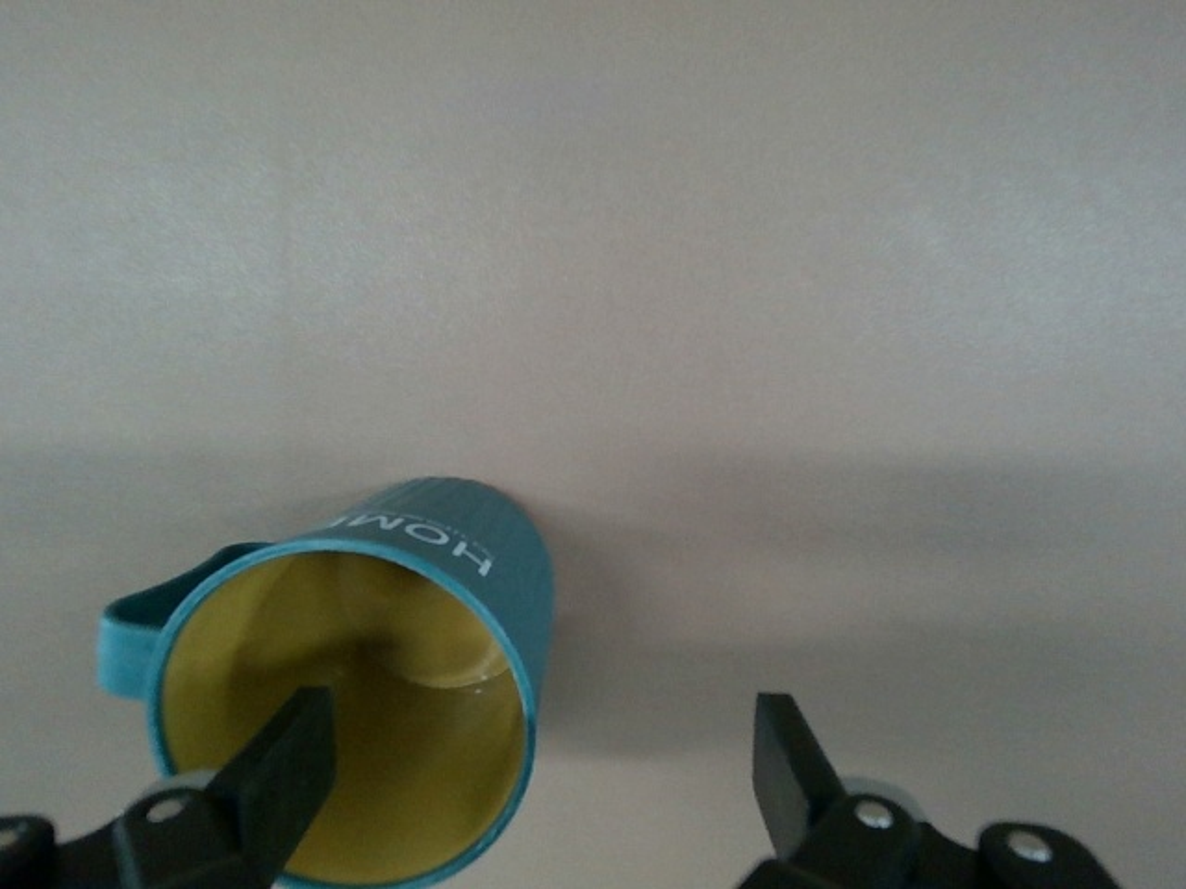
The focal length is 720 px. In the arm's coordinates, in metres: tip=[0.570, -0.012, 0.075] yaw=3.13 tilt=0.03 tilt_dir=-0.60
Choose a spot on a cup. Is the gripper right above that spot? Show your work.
Cup: at (410, 606)
Spot straight below the gripper: (570, 594)
Error right in the picture ≈ -0.055 m
Error up in the picture ≈ -0.004 m
Picture right, in the arm's axes = (cos(yaw), sin(yaw)) = (cos(3.13), sin(3.13)) = (-1.000, 0.012)
Picture up, in the arm's axes = (-sin(yaw), cos(yaw)) = (-0.012, -1.000)
Move = error right × picture right + error up × picture up = -0.055 × (-1.000, 0.012) + (-0.004) × (-0.012, -1.000) = (0.055, 0.003) m
Goal = tip + move = (0.570, -0.012) + (0.055, 0.003) = (0.625, -0.009) m
Length of the move = √(0.055² + 0.003²) = 0.055 m
Lined up (within 0.02 m)? 0.055 ≥ 0.02, so no
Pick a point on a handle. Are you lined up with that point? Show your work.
Handle: at (134, 621)
Spot straight below the gripper: (570, 594)
Error right in the picture ≈ -0.101 m
Error up in the picture ≈ 0.018 m, after correcting for the viewing angle (in raw pixels, the point is below the landing spot)
Picture right, in the arm's axes = (cos(yaw), sin(yaw)) = (cos(3.13), sin(3.13)) = (-1.000, 0.012)
Picture up, in the arm's axes = (-sin(yaw), cos(yaw)) = (-0.012, -1.000)
Move = error right × picture right + error up × picture up = -0.101 × (-1.000, 0.012) + 0.018 × (-0.012, -1.000) = (0.101, -0.019) m
Goal = tip + move = (0.570, -0.012) + (0.101, -0.019) = (0.671, -0.031) m
Length of the move = √(0.101² + (-0.019)²) = 0.103 m
Lined up (within 0.02 m)? 0.103 ≥ 0.02, so no
